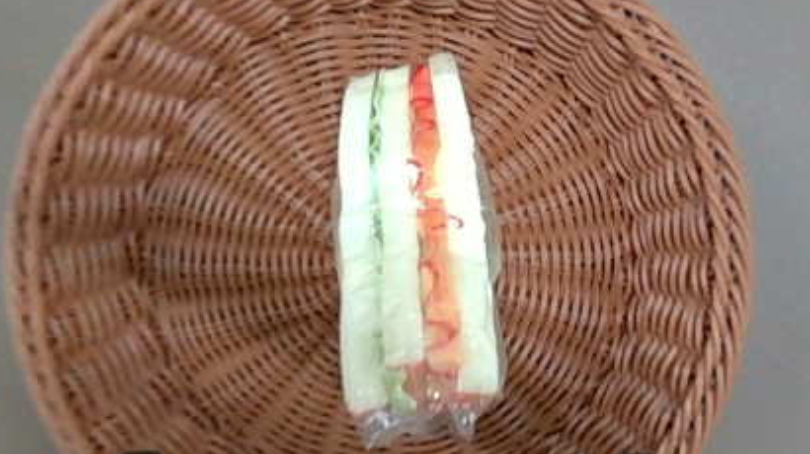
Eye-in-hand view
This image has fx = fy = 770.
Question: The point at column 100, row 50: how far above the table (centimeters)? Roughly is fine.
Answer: 5 centimetres

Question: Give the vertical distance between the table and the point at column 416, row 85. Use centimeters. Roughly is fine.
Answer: 7 centimetres

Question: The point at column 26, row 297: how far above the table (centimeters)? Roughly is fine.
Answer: 5 centimetres

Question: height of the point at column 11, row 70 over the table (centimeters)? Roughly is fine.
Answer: 0 centimetres

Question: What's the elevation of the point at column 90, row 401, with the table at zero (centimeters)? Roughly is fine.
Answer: 4 centimetres

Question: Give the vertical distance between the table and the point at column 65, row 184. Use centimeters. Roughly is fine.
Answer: 4 centimetres

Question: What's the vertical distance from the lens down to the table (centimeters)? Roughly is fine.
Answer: 35 centimetres

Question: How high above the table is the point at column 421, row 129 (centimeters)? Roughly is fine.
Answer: 9 centimetres

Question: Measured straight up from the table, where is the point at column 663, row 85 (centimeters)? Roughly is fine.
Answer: 6 centimetres

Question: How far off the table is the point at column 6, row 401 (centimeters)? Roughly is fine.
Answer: 0 centimetres

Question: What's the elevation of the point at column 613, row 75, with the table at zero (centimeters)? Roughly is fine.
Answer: 4 centimetres

